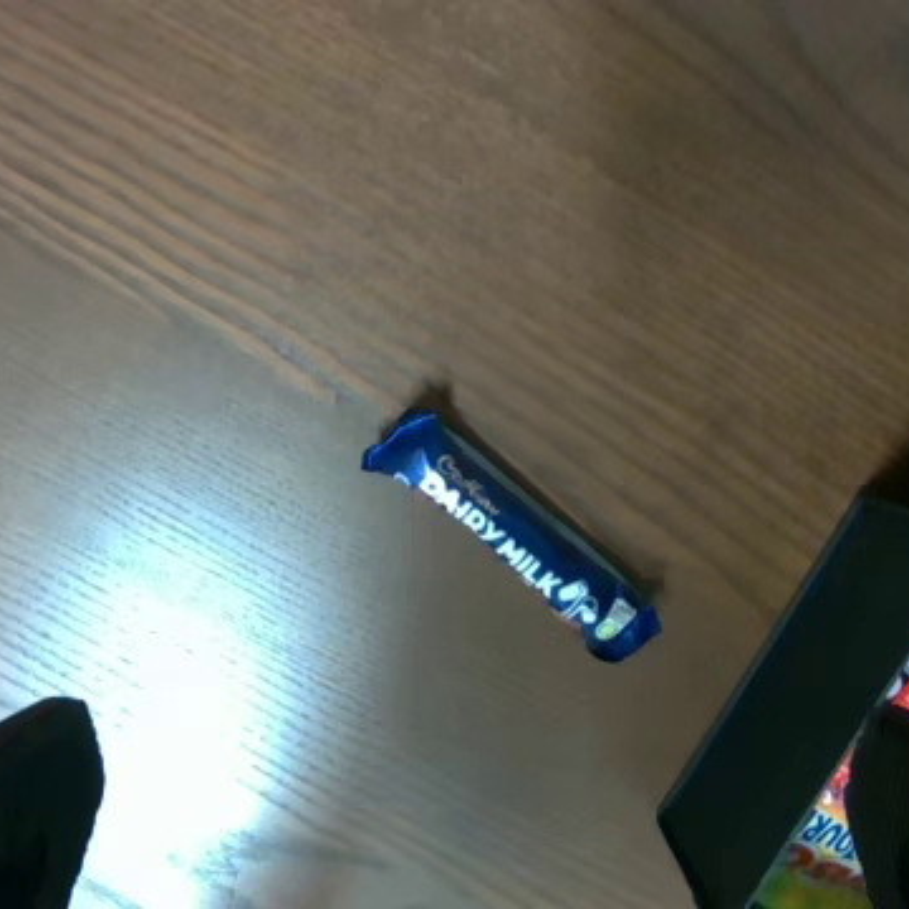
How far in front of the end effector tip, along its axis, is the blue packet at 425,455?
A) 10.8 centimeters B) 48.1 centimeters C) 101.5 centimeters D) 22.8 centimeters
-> D) 22.8 centimeters
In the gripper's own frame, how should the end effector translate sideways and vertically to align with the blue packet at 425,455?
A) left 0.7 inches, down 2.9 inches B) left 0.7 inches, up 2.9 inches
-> A) left 0.7 inches, down 2.9 inches
